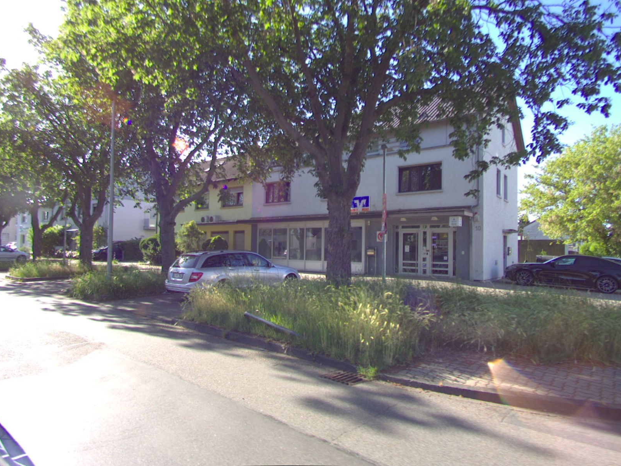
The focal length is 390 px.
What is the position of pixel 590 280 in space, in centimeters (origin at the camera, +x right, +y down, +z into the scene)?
(1129, 186, 1609)

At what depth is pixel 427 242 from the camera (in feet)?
61.5

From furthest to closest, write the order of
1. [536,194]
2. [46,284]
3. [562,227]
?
[536,194]
[562,227]
[46,284]

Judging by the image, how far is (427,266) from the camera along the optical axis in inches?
737

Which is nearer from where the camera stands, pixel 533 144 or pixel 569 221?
pixel 533 144

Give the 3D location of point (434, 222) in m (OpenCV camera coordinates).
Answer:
(5.79, -0.48, 18.34)

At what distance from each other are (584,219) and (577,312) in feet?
103

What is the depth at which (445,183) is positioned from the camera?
59.5 ft

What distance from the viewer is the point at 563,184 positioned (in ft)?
117

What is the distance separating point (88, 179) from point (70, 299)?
8.84 metres

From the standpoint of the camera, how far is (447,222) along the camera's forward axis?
18.0 m

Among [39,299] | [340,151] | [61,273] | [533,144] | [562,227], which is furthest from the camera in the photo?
[562,227]

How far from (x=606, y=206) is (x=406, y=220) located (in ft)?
68.7

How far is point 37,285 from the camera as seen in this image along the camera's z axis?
48.4 ft

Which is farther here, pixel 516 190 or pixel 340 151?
pixel 516 190

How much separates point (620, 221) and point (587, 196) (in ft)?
13.3

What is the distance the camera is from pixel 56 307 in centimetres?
930

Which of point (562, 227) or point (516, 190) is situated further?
point (562, 227)

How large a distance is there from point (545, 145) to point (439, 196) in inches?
406

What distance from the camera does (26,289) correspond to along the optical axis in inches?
531

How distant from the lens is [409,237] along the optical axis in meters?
19.4

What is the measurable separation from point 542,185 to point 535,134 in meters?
30.9

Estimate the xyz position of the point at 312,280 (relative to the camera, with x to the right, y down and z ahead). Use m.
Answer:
(0.04, 1.02, 8.49)
